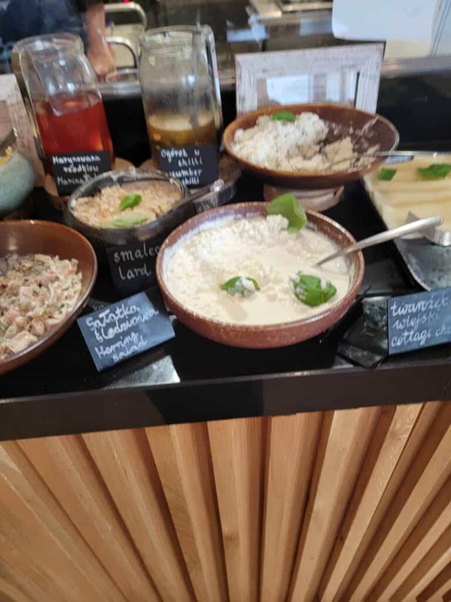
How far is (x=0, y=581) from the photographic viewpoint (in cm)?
111

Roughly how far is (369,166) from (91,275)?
1.92 feet

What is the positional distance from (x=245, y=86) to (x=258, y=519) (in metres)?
1.04

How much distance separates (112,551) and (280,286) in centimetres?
82

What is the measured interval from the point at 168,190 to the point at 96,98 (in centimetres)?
29

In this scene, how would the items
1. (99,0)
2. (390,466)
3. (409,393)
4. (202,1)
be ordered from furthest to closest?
(202,1) > (99,0) > (390,466) > (409,393)

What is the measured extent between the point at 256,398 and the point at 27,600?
36.6 inches

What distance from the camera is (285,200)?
33.2 inches

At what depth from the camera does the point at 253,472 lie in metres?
1.00

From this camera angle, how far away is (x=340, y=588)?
145cm

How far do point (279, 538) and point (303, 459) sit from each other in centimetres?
33

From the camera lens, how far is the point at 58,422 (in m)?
0.76

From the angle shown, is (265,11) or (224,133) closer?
(224,133)

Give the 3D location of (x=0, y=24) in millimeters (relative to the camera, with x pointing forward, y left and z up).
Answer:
(1742, 831, 1020)

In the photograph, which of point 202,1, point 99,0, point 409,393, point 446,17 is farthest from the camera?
point 202,1

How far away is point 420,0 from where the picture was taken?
1.09 metres

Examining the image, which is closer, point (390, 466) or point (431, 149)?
point (390, 466)

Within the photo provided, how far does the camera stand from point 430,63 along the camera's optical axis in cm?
116

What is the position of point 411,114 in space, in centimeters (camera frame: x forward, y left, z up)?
(124, -49, 49)

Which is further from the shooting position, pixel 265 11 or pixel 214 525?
pixel 265 11

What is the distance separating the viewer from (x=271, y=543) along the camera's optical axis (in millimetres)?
1172

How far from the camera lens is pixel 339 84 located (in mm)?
1119

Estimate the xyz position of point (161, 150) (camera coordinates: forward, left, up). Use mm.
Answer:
(992, 135, 316)
